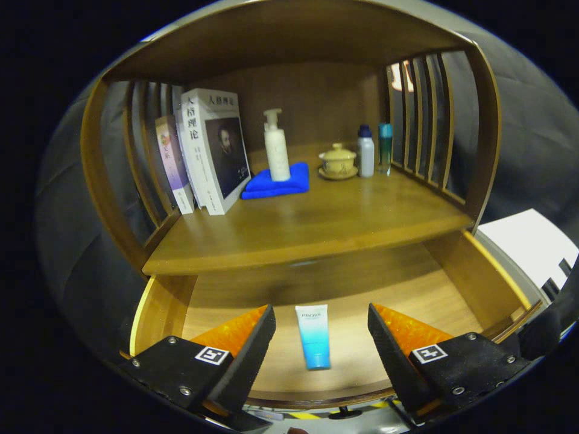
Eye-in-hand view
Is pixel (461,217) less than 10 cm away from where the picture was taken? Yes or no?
no

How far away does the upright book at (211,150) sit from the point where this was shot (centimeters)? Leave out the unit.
30.5

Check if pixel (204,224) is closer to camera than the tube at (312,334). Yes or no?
no

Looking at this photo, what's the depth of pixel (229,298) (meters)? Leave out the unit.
0.309

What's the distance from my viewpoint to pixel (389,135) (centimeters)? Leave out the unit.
37.5

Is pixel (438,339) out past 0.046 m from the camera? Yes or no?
yes

